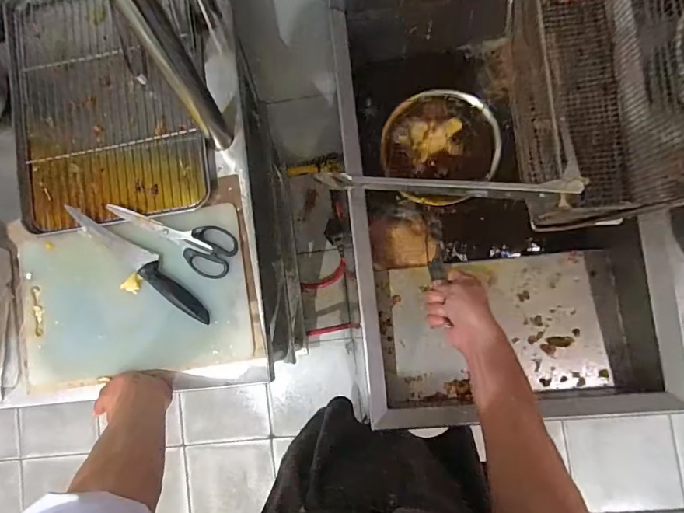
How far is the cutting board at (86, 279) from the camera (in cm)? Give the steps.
Endpoints: (18, 312), (256, 278)
Actual size ~ 36.2 cm
Size in the image = sqrt((256 - 18)**2 + (312 - 278)**2) = 240 px
Focal length ~ 440 px
Distance from the camera = focal length * actual size / size in the image = 440 * 36.2 / 240 = 66.4 cm
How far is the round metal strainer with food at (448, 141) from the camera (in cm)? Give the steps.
Endpoints: (379, 147), (502, 147)
Actual size ~ 20.5 cm
Size in the image = 502 - 379 = 123 px
Distance from the camera = focal length * actual size / size in the image = 440 * 20.5 / 123 = 73.3 cm
